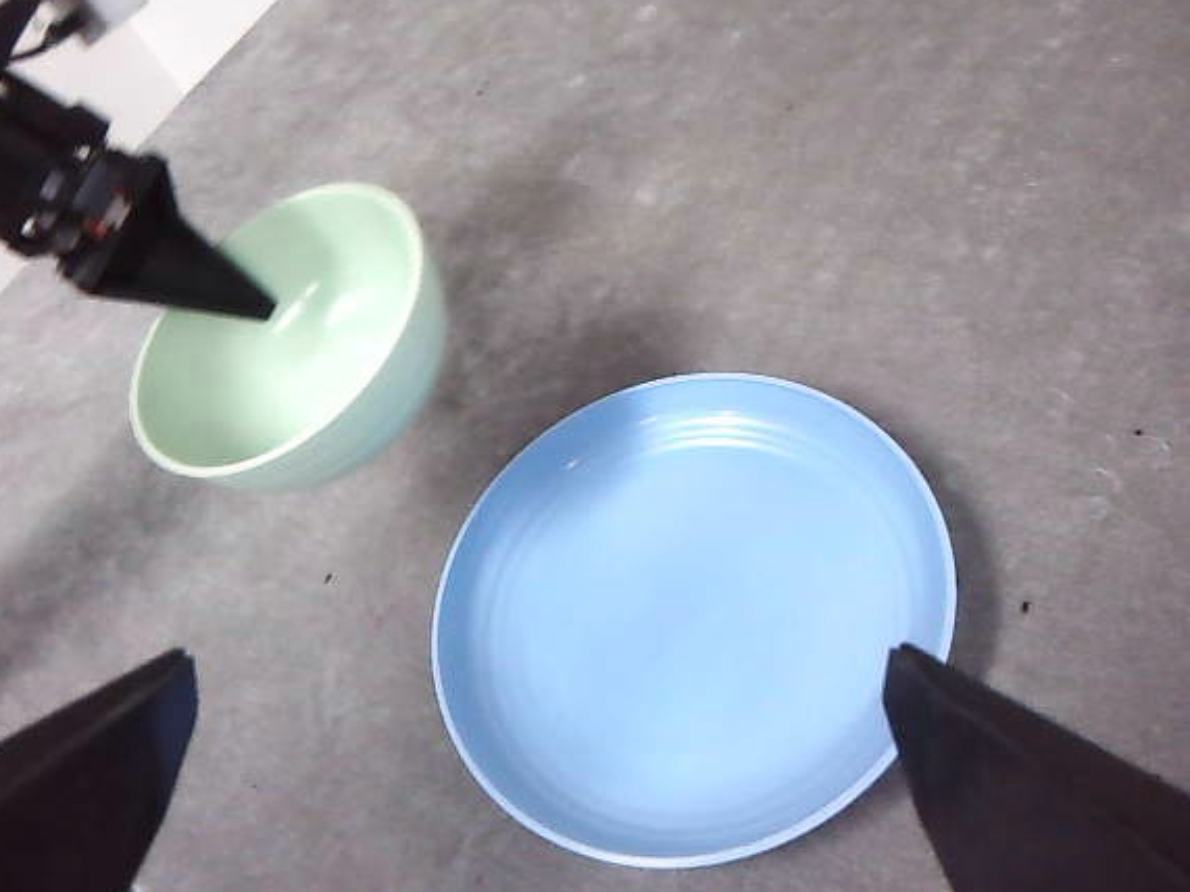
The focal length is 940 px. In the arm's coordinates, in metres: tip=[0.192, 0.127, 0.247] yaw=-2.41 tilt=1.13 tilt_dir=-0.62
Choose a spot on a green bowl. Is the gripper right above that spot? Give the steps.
Green bowl: pixel (280, 403)
Spot straight below the gripper: below the image
Offset right in the image ~ -0.189 m
Offset up in the image ~ 0.233 m
Image right, in the arm's axes = (cos(yaw), sin(yaw)) = (cos(-2.41), sin(-2.41)) = (-0.744, -0.668)
Image up, in the arm's axes = (-sin(yaw), cos(yaw)) = (0.668, -0.744)
Move = offset right * image right + offset up * image up = -0.189 * (-0.744, -0.668) + 0.233 * (0.668, -0.744) = (0.296, -0.047) m
New position = tip + move = (0.192, 0.127) + (0.296, -0.047) = (0.488, 0.080) m
Distance to move = sqrt(0.296**2 + (-0.047)**2) = 0.300 m
Lined up (within 0.02 m)? 0.300 >= 0.02, so no
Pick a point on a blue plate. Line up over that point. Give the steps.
Blue plate: pixel (682, 588)
Spot straight below the gripper: below the image
Offset right in the image ~ -0.035 m
Offset up in the image ~ 0.143 m
Image right, in the arm's axes = (cos(yaw), sin(yaw)) = (cos(-2.41), sin(-2.41)) = (-0.744, -0.668)
Image up, in the arm's axes = (-sin(yaw), cos(yaw)) = (0.668, -0.744)
Move = offset right * image right + offset up * image up = -0.035 * (-0.744, -0.668) + 0.143 * (0.668, -0.744) = (0.122, -0.083) m
New position = tip + move = (0.192, 0.127) + (0.122, -0.083) = (0.314, 0.044) m
Distance to move = sqrt(0.122**2 + (-0.083)**2) = 0.148 m
Lined up to begin with (within 0.02 m)? 0.148 >= 0.02, so no
